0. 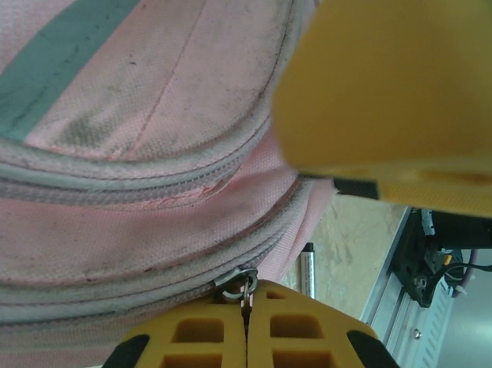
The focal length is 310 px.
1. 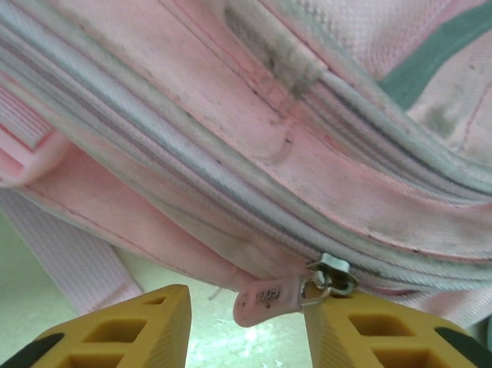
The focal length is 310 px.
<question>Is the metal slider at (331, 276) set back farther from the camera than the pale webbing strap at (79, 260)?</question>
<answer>no</answer>
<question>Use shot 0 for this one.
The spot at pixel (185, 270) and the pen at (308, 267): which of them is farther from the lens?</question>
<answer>the pen at (308, 267)</answer>
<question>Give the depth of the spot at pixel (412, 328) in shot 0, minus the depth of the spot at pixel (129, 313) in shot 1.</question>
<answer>24.4cm</answer>
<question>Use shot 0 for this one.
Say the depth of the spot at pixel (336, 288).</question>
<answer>~26.4cm</answer>
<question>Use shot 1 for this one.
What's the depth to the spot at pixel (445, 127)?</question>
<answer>~7.8cm</answer>
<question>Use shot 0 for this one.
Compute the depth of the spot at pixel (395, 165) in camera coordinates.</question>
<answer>~3.8cm</answer>
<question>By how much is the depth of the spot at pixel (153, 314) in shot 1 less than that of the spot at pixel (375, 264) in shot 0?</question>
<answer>23.1cm</answer>
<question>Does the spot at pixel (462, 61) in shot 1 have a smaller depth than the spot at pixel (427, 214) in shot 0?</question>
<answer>yes</answer>
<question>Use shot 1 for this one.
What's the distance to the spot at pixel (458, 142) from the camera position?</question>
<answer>~7.9cm</answer>
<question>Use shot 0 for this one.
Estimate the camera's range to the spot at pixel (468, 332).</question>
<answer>~38.4cm</answer>
